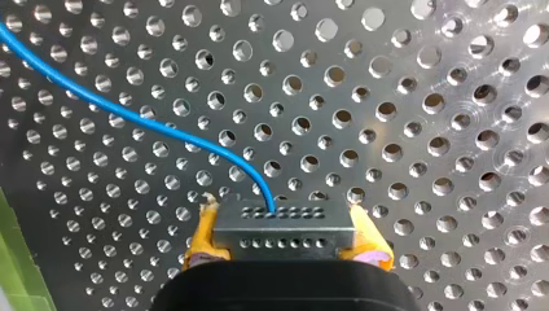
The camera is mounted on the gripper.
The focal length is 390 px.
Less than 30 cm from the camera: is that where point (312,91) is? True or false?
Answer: true
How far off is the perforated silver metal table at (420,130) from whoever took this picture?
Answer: 17.8 cm
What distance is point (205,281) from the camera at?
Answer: 8.1 cm
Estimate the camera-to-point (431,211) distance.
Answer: 19.1 cm
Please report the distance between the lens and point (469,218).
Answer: 18.8 cm
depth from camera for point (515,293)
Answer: 19.6 cm
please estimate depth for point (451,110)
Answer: 17.2 cm
